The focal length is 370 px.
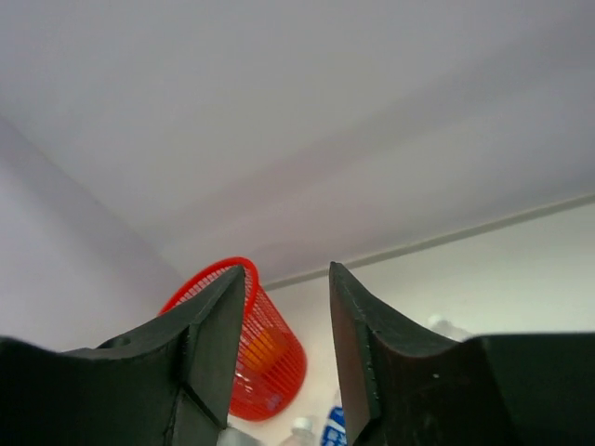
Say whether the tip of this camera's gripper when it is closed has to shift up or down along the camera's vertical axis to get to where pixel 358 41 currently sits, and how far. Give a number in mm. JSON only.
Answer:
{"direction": "up", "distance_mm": 294}

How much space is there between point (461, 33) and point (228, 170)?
1.568 ft

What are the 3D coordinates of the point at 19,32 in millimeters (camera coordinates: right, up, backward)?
(-513, 354, -668)

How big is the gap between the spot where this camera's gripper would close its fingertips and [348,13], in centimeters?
50.1

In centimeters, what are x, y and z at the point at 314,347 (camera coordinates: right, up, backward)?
(3.0, -23.3, -70.5)

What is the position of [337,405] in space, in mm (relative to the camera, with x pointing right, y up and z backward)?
(62, -288, -585)

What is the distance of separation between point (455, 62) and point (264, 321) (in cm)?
48.4

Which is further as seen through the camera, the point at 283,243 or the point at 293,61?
the point at 283,243

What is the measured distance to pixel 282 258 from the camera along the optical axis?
0.903 metres

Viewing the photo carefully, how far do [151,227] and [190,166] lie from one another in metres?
0.256

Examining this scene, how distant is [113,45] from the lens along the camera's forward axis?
2.105 feet

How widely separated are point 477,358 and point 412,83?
0.602 metres

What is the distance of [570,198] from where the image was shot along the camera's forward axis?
0.621 m

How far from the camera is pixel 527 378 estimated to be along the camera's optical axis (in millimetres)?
31

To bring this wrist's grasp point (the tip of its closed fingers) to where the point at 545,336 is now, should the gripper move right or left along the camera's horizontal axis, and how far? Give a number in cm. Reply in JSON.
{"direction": "right", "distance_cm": 2.8}

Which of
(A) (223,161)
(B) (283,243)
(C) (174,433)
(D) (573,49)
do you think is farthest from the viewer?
(B) (283,243)

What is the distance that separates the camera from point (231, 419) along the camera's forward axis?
689 millimetres

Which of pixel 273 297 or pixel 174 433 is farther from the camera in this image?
pixel 273 297

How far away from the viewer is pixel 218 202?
831 mm

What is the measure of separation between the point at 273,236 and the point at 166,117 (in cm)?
34.1

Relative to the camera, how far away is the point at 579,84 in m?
0.512

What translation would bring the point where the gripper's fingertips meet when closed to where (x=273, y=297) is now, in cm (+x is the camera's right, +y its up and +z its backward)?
(-5.7, -15.6, -74.5)

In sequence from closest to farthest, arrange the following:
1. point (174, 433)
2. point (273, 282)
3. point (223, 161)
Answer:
1. point (174, 433)
2. point (223, 161)
3. point (273, 282)

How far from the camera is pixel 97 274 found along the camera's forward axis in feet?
2.802

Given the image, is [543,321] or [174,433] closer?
[174,433]

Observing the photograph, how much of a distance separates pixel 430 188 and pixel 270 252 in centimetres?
40.7

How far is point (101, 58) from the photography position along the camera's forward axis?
2.171 ft
